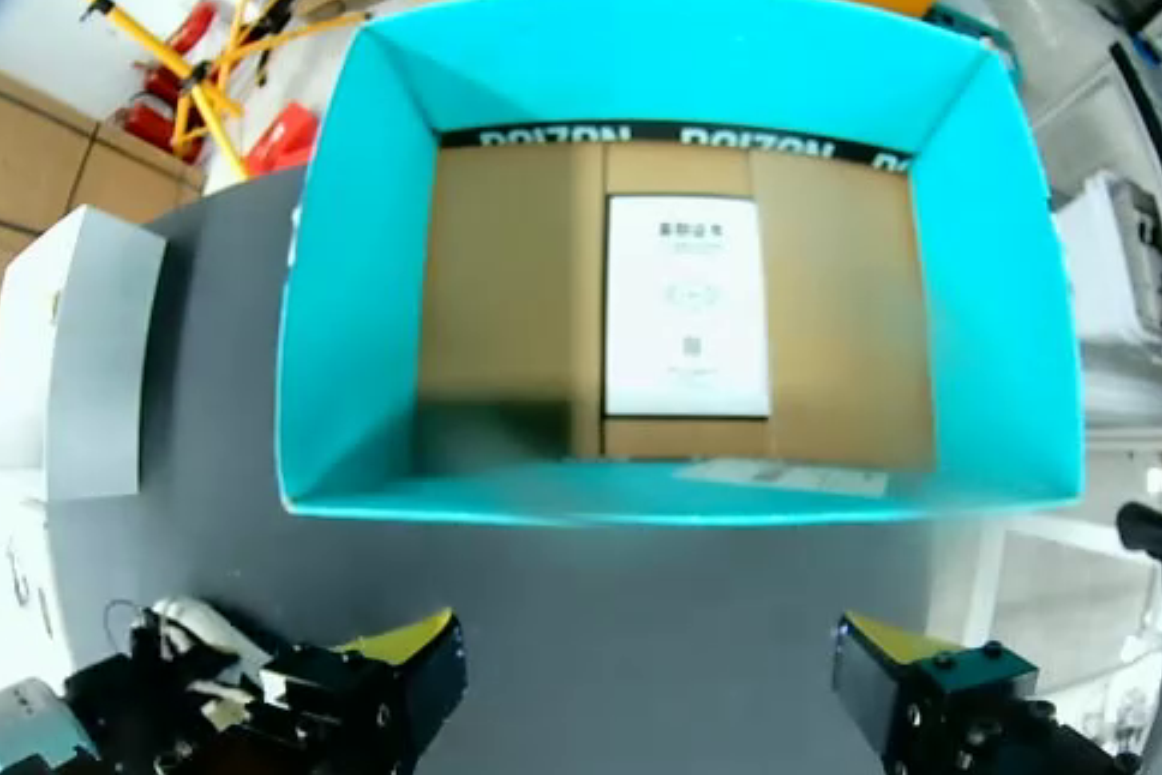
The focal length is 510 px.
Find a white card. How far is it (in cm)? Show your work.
Location: (683, 308)
Edge pixels: (606, 307), (764, 307)
Size in pixels = 764 - 606 = 158 px
True size: about 11.2 cm
Distance = focal length * true size / size in pixels = 510 * 11.2 / 158 = 36.2 cm
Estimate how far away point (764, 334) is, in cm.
34.6
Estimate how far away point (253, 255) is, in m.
0.343
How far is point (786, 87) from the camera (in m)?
0.270
